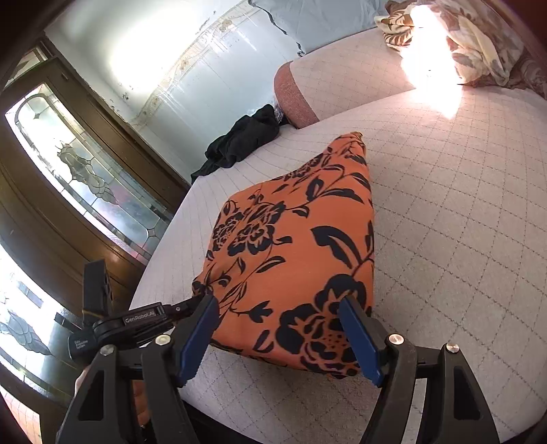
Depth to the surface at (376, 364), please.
Roughly 64 millimeters
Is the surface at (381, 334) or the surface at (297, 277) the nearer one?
The surface at (381, 334)
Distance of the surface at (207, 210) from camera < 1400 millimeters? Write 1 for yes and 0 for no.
1
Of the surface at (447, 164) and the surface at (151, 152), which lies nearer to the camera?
The surface at (447, 164)
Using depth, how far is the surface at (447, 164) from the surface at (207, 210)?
Roughly 565 millimeters
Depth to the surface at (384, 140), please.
Roughly 305 millimeters
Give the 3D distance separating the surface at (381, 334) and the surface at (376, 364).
Roughly 16 millimeters
